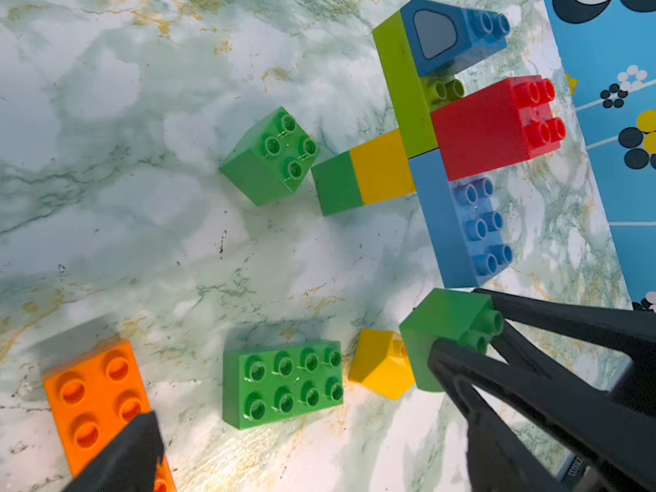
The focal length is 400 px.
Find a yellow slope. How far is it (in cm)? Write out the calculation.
Location: (381, 364)
Edge pixels: (376, 392), (395, 332)
Span in the image = √((395 − 376)² + (392 − 332)²) = 63 px
True span ≈ 3.7 cm
Depth = focal length × true span ÷ span in the image = 400 × 3.7 ÷ 63 = 23.5 cm
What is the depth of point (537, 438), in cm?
36.4
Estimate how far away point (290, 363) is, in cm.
20.6
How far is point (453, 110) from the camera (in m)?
0.178
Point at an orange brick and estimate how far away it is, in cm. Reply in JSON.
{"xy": [97, 397], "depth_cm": 15.8}
